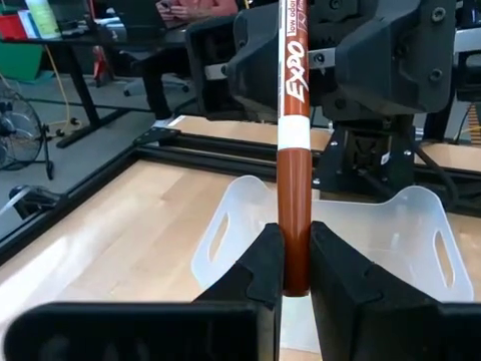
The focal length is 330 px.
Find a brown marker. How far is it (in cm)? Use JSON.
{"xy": [293, 164], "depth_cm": 10.6}
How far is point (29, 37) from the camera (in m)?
1.828
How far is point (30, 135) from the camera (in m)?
2.075
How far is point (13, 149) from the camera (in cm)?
209.1
